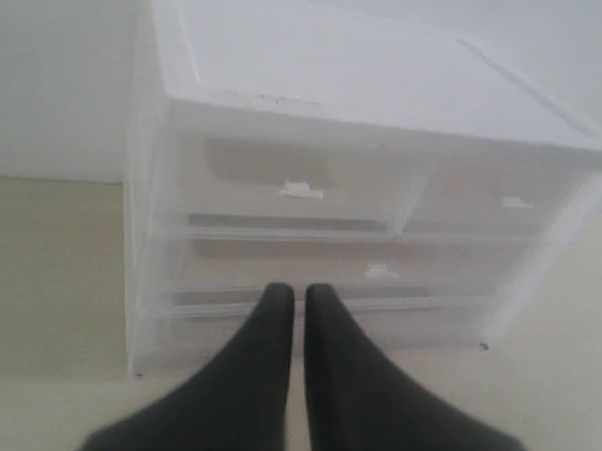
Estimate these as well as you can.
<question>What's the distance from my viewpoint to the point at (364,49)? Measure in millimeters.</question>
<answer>422 millimeters.</answer>
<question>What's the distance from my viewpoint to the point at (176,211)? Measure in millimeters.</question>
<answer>310 millimeters.</answer>
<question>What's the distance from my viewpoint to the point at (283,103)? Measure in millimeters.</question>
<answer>292 millimeters.</answer>
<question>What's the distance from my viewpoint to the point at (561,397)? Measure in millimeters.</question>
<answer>471 millimeters.</answer>
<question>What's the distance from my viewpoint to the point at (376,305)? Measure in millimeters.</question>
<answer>431 millimeters.</answer>
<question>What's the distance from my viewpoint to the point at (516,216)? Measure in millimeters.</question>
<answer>399 millimeters.</answer>
